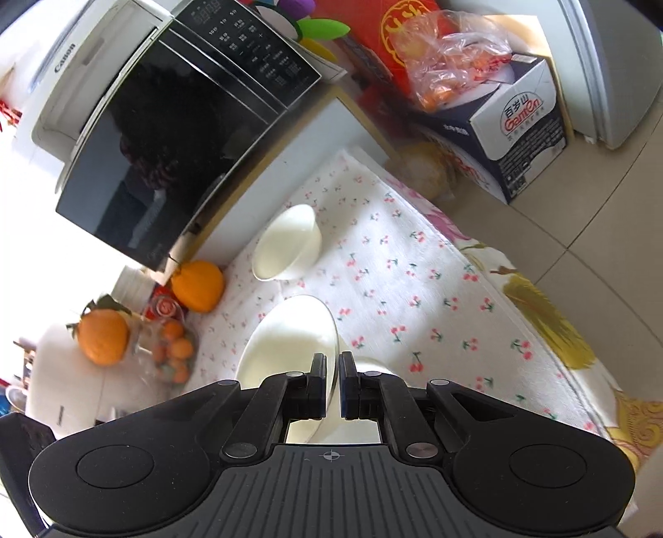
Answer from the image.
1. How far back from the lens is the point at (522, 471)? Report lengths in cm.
About 4.4cm.
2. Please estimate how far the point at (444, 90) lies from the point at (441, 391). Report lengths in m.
About 0.547m.
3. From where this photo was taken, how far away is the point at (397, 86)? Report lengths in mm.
About 553mm.
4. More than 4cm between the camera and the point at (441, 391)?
Yes.
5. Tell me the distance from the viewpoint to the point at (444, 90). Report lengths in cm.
About 44.2cm.
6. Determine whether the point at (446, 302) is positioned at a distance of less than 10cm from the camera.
No.
